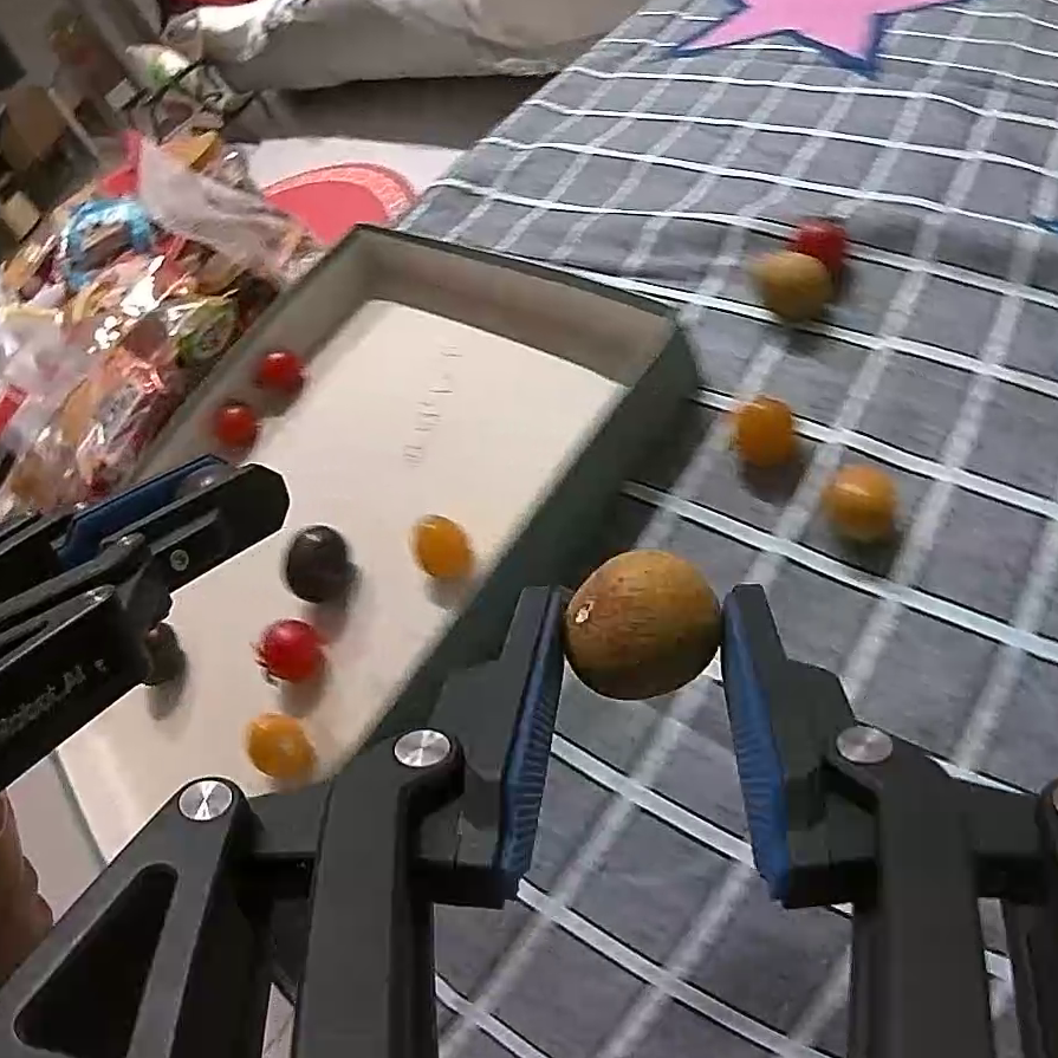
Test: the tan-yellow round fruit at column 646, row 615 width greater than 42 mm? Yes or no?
no

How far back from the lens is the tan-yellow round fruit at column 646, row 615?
approx. 108 mm

